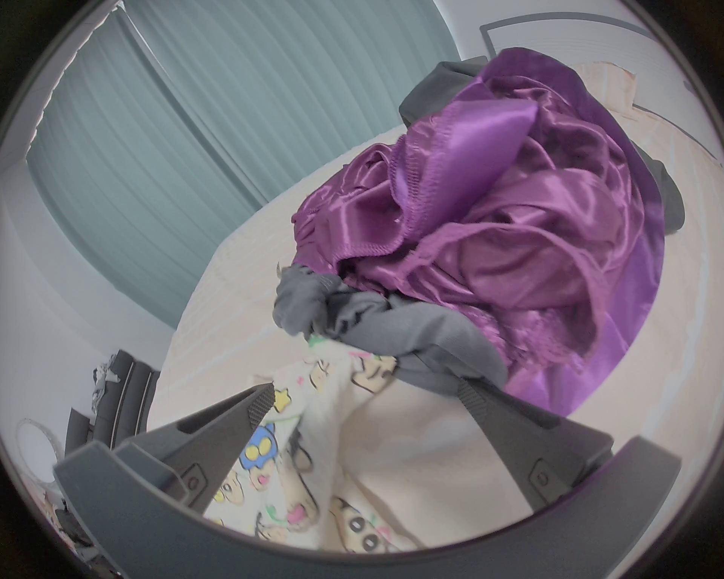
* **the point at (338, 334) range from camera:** 11.7 centimetres
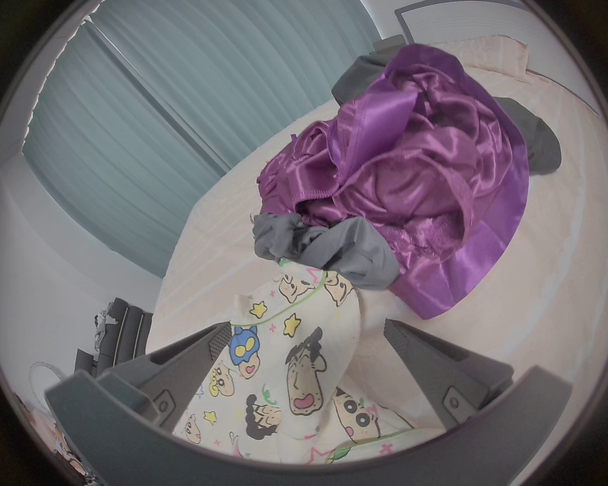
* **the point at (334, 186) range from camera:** 13.9 centimetres
